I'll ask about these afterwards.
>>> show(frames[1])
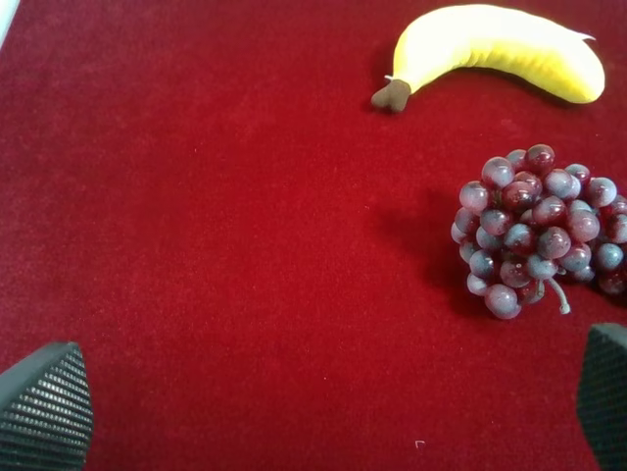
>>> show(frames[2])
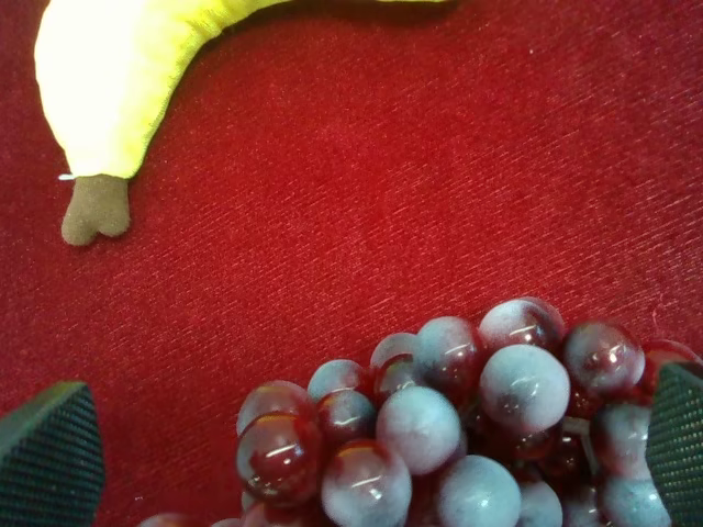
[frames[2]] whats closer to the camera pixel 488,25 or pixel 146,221 Pixel 488,25
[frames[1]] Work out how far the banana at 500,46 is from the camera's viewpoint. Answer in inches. 19.1 inches
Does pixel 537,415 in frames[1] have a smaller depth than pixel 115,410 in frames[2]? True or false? False
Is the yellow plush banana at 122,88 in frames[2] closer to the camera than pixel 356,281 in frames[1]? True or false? True
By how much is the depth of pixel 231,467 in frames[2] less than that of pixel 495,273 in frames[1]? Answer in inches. 6.1 inches
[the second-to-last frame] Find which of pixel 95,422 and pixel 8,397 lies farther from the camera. Pixel 95,422
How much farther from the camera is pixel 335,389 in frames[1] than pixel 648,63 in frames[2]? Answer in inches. 6.6 inches
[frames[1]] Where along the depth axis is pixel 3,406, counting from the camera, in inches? 3.6 inches
